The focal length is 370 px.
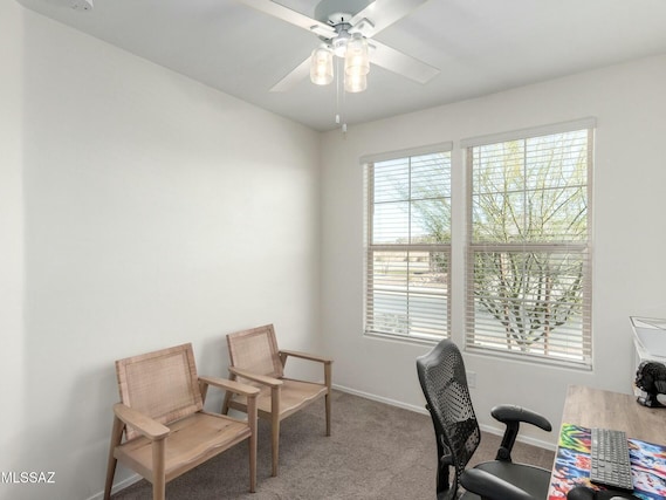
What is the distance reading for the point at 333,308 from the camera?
383 centimetres

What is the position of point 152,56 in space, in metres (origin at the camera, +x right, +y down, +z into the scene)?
(-1.14, -1.23, 2.34)

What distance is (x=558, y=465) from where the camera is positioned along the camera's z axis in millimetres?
1331

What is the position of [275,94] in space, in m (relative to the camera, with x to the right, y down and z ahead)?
(-0.45, -1.23, 2.91)

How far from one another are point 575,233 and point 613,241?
0.23 meters

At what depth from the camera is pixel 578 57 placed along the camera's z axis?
2352 mm

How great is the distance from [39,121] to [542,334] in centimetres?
346

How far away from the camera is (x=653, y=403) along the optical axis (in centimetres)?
180

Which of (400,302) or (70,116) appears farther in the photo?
(400,302)

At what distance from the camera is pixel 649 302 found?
2.36 meters

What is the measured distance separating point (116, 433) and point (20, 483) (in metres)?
0.44

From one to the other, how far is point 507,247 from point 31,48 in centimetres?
324

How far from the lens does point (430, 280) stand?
331 centimetres

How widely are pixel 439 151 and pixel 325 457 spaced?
2.55 metres

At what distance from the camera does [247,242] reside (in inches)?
122

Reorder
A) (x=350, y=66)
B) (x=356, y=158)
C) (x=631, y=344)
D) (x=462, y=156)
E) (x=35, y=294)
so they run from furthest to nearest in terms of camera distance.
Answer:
(x=356, y=158) > (x=462, y=156) > (x=631, y=344) > (x=35, y=294) > (x=350, y=66)

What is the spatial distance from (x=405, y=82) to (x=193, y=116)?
5.11 feet

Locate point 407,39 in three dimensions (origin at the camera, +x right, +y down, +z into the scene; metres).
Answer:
(0.43, -1.21, 2.13)

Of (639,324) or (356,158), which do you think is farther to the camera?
(356,158)

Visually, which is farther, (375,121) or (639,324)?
(375,121)

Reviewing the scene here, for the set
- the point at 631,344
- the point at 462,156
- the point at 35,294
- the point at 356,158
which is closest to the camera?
the point at 35,294

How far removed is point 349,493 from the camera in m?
2.19

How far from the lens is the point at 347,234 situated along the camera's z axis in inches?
147
